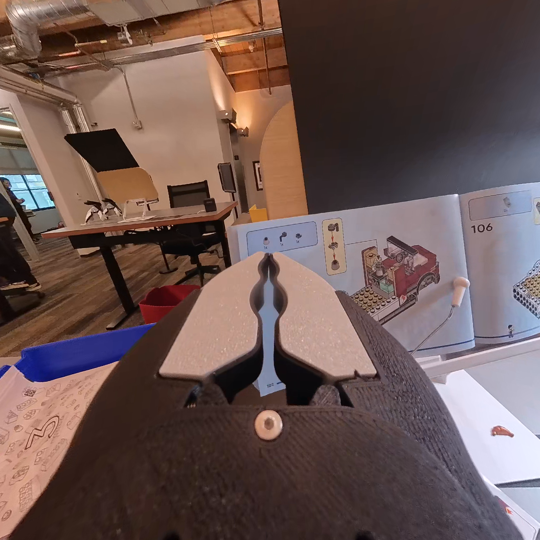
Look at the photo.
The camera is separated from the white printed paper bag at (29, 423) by 30.5 cm.
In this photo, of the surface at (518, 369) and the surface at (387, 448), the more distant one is the surface at (518, 369).
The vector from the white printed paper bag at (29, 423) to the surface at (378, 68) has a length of 55.9 cm.
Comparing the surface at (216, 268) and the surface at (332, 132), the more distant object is the surface at (216, 268).
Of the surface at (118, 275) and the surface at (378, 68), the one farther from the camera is the surface at (118, 275).
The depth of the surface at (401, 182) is 18.1 cm.
